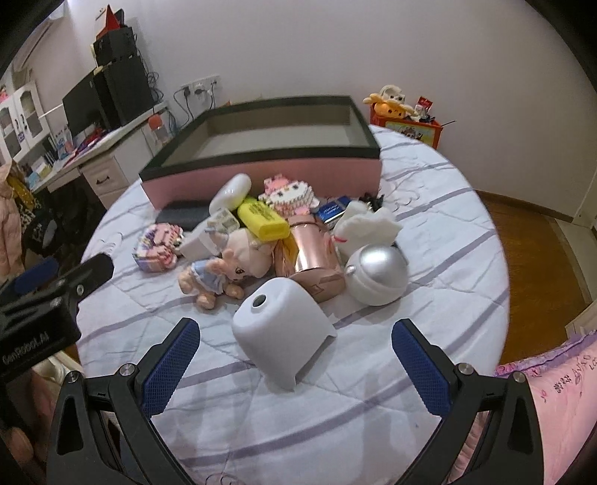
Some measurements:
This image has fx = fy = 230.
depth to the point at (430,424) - 9.8cm
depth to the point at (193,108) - 102.6cm
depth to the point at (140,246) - 19.3cm
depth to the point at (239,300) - 17.4cm
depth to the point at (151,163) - 24.5cm
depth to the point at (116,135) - 69.6cm
